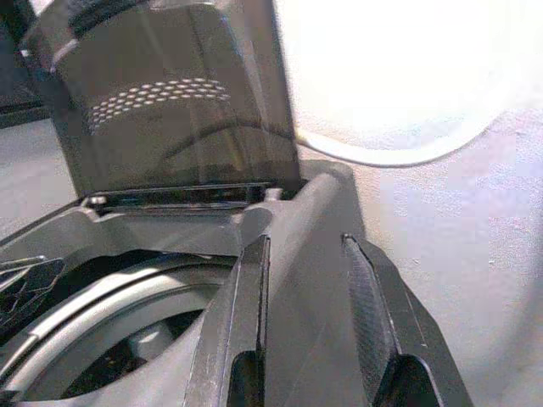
Question: What's the range from the camera to the surface at (x=114, y=292)? Give it in centimeters.
Answer: Depth: 51.5 centimeters.

Question: Give a pixel on the dark lid, and its distance along the optical axis in centimeters. Don't guess: give "NOT_FOUND" if it isn't shown.
Answer: (x=178, y=103), 40.2 centimeters

Question: Give me the depth of the surface at (x=497, y=227). Give it in centimeters.
Answer: Its depth is about 44.4 centimeters.

